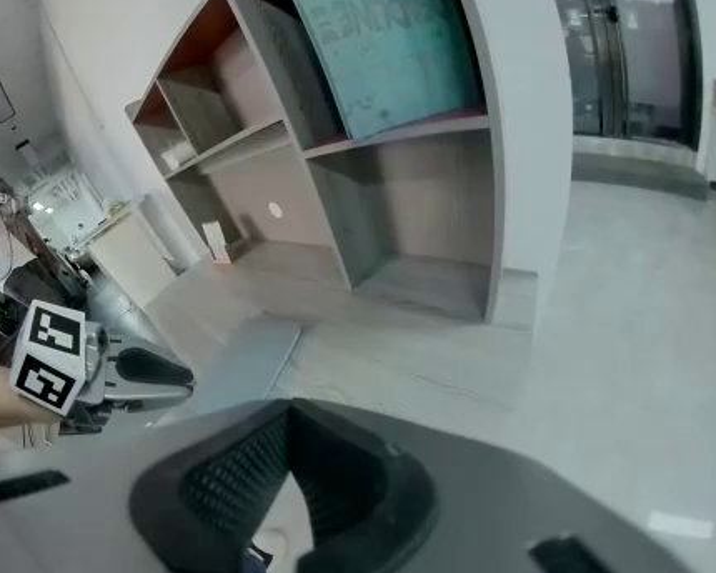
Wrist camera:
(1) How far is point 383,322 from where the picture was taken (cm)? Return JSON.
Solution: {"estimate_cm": 43.1}
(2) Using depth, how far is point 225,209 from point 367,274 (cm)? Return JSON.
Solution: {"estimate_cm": 61.7}
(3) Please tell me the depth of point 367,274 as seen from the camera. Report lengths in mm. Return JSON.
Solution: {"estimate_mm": 536}
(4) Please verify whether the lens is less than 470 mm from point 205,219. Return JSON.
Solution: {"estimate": false}
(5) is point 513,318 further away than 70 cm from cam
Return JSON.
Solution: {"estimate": false}
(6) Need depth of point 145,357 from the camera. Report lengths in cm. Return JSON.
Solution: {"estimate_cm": 23.0}
